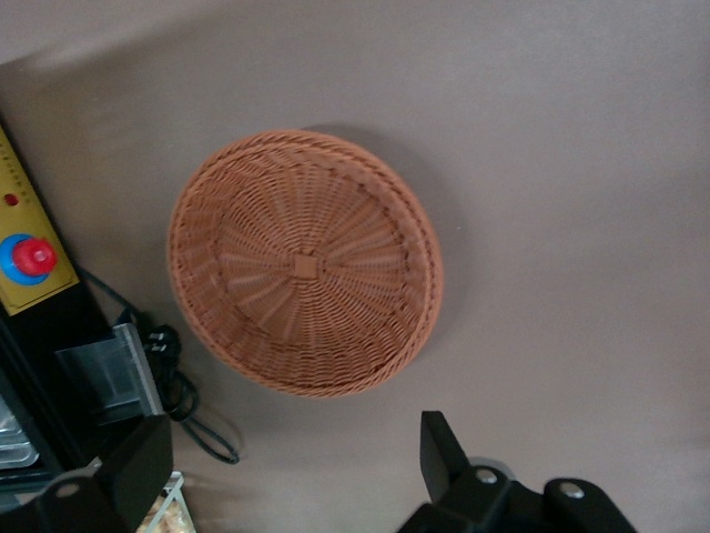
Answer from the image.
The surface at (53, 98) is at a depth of 47.6 centimetres.
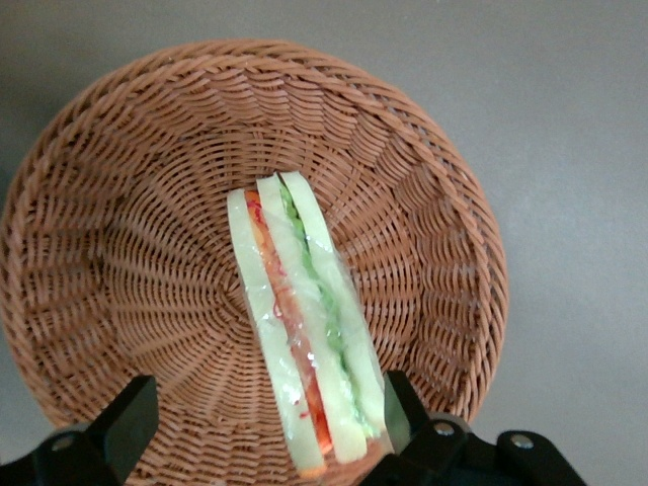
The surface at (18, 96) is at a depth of 25.8 centimetres.
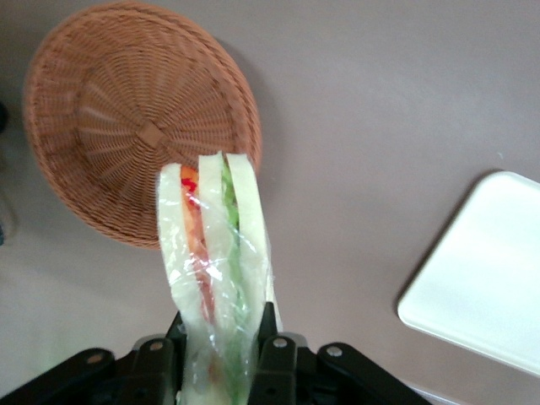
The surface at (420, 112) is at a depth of 40.7 centimetres.
